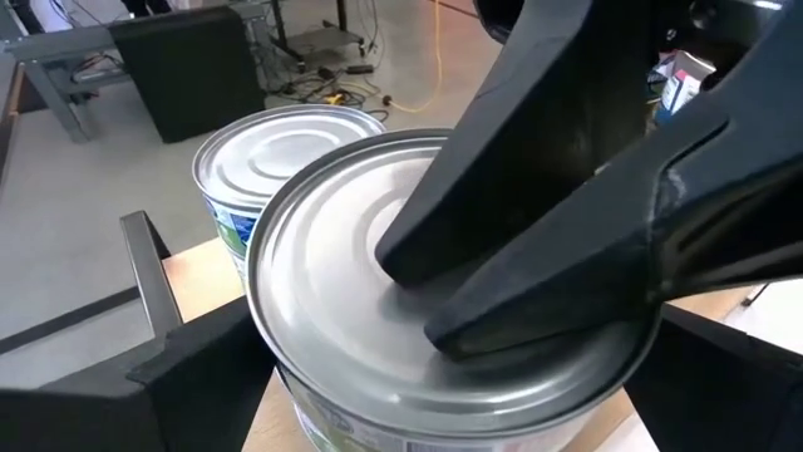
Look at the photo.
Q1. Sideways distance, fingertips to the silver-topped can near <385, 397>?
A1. Left: 1.3 cm.

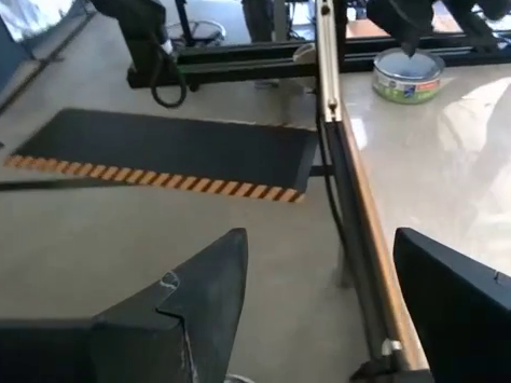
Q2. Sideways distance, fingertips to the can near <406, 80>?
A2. Right: 12.5 cm.

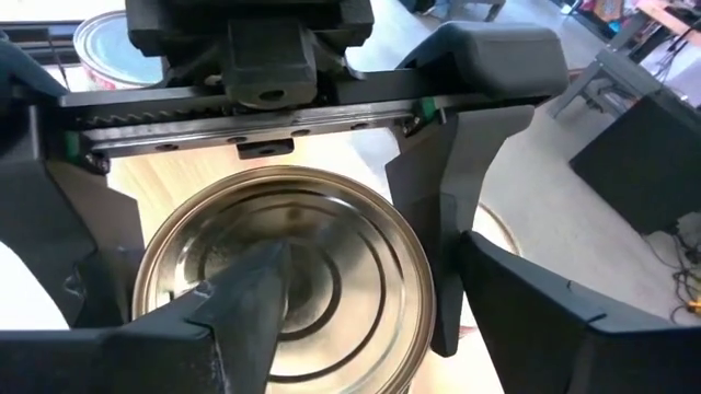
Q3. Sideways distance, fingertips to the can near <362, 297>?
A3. Left: 0.6 cm.

